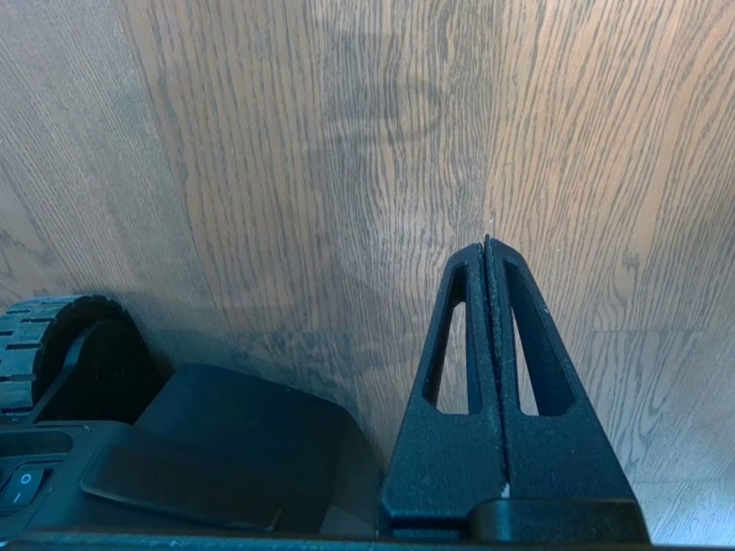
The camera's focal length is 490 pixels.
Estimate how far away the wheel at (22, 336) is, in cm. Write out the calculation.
Physical span ≈ 6.6 cm
Opposite edges: (3, 314), (56, 376)
Apparent span = √((56 − 3)² + (376 − 314)²) = 82 px
Distance = focal length × physical span ÷ apparent span = 490 × 6.6 ÷ 82 = 39.4 cm
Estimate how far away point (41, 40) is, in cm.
33.5
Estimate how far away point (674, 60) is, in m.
0.36
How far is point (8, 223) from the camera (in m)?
0.42
